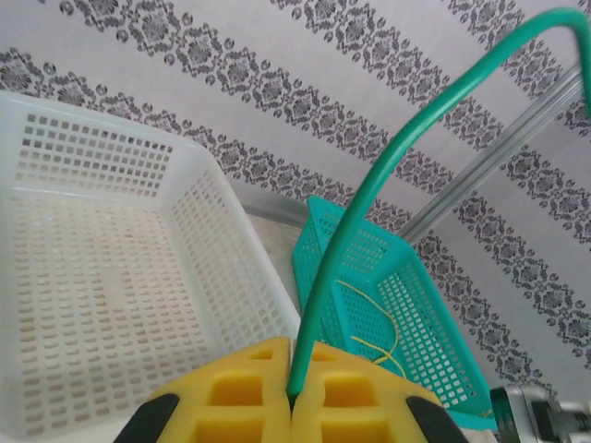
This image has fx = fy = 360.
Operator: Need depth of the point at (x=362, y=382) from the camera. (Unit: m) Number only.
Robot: 0.071
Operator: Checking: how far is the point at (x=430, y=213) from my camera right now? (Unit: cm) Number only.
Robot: 86.7
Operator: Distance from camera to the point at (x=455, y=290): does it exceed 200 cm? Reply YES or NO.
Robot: NO.
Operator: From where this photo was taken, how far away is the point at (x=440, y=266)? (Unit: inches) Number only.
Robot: 33.2
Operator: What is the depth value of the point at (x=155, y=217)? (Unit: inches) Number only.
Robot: 19.6
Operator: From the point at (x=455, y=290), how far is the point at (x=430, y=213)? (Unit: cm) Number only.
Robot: 18.6
